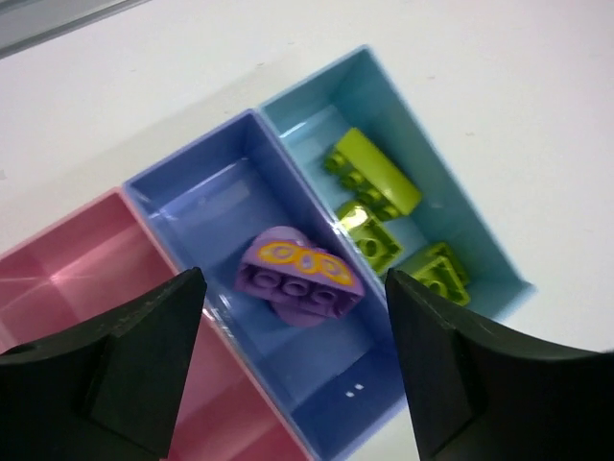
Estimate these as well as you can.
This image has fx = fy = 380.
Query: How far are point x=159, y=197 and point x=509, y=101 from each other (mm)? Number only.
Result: 278
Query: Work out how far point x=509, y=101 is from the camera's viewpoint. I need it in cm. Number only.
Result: 30.4
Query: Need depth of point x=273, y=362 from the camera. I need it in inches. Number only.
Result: 9.5
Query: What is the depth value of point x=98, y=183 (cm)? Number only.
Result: 23.7
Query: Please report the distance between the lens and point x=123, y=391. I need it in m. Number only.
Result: 0.086
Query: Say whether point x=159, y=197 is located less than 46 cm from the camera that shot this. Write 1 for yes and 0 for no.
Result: 1
